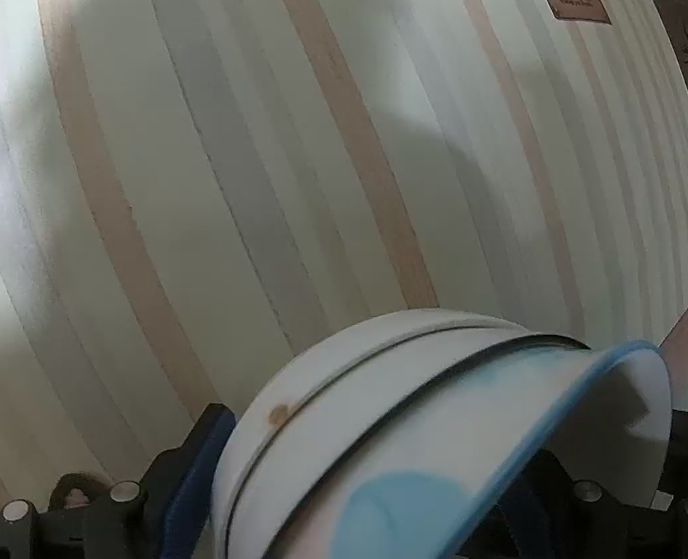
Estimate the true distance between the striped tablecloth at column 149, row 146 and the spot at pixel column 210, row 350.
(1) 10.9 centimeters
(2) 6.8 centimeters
2
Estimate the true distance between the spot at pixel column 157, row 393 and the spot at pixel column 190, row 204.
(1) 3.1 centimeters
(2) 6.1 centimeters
2
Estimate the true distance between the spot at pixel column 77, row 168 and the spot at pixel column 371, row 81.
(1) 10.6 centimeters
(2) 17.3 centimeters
1
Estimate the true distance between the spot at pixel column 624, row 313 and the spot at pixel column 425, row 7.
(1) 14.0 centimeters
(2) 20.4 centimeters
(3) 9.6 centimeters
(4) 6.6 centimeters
2
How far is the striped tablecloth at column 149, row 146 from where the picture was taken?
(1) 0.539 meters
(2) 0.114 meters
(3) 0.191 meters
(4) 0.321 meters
2
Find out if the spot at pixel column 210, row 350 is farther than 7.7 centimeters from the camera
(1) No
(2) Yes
2
